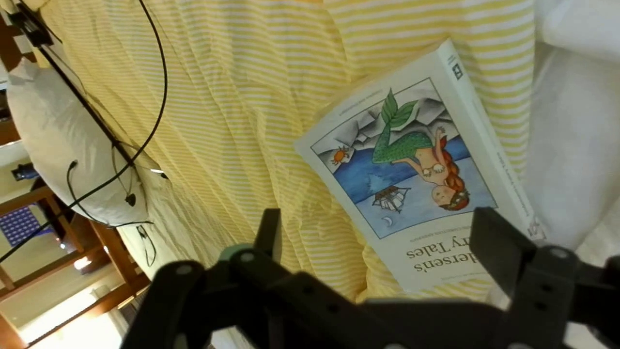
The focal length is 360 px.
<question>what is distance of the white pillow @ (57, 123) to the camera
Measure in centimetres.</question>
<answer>108.3 centimetres</answer>
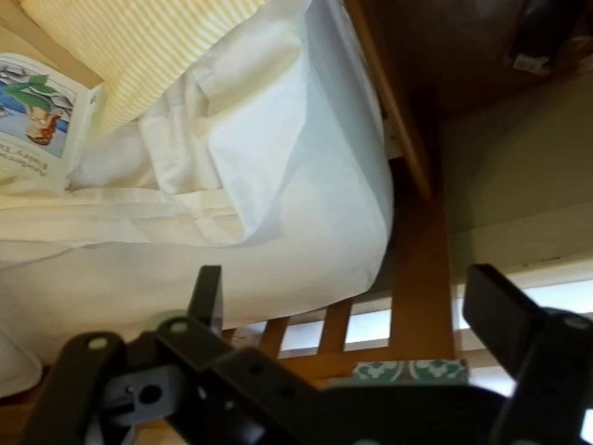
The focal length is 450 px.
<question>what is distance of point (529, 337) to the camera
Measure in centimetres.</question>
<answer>12.9 centimetres</answer>
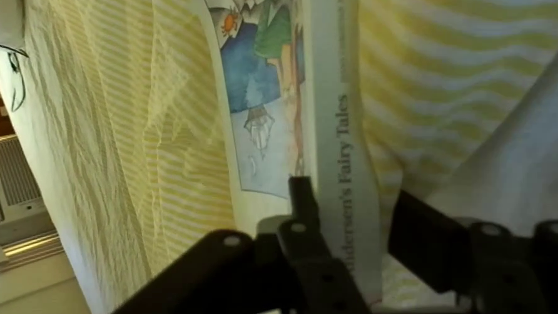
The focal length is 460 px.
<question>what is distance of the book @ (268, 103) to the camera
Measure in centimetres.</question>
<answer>17.7 centimetres</answer>
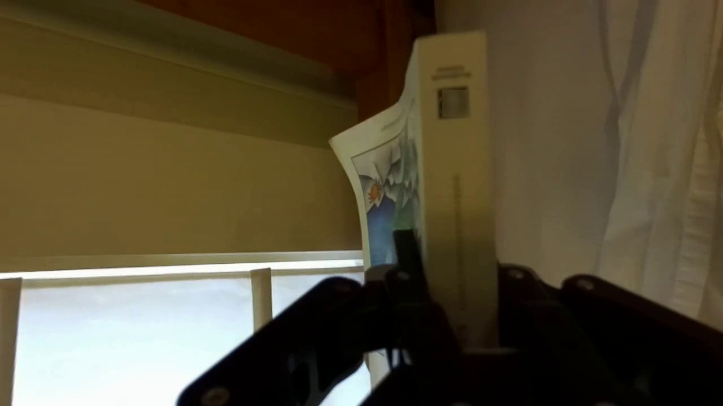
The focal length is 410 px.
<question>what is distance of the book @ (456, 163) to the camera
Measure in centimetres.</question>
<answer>11.0 centimetres</answer>
